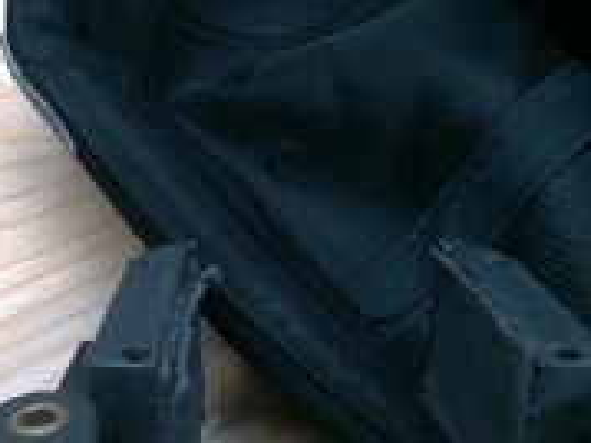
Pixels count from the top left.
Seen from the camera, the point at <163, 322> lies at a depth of 77 mm.
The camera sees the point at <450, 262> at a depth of 94 mm.
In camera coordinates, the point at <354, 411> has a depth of 94 mm.
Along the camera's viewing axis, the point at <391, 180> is 133 mm out.
